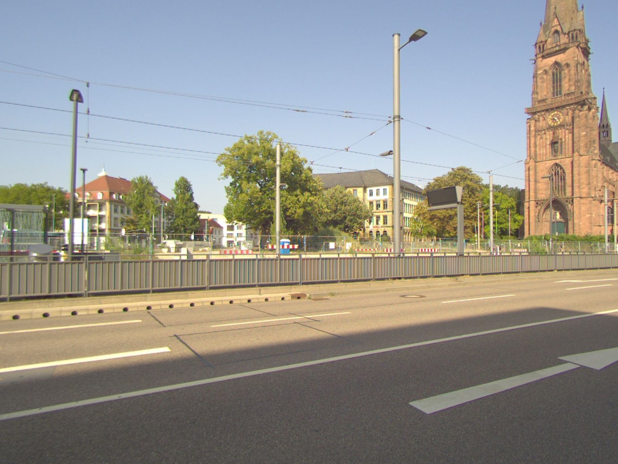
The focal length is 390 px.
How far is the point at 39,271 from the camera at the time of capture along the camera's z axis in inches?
346

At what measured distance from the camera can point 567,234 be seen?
2961 inches

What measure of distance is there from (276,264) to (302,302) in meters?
2.28

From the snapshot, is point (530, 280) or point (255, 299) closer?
point (255, 299)

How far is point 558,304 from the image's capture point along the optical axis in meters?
8.58

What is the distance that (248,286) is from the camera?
1099cm

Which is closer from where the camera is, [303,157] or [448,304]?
[448,304]

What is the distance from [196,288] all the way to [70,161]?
13.6ft

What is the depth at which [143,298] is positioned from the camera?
958 cm

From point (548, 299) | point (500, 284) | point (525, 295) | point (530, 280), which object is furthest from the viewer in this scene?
point (530, 280)

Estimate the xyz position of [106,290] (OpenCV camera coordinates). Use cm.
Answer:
(-497, 137, 965)

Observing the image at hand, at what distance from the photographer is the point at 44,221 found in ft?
58.0

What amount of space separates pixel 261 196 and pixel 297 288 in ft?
178

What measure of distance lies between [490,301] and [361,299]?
3.11m

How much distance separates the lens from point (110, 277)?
9.48 meters

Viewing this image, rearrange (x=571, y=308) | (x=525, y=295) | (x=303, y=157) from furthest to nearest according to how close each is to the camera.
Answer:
1. (x=303, y=157)
2. (x=525, y=295)
3. (x=571, y=308)

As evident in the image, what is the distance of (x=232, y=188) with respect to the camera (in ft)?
224

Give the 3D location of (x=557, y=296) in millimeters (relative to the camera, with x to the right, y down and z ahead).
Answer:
(6375, 1595, 9746)

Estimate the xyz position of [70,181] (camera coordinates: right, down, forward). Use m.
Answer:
(-5.58, -1.13, 9.23)

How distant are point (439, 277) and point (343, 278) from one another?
174 inches

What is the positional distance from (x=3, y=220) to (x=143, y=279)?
1179 cm

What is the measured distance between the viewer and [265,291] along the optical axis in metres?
11.1
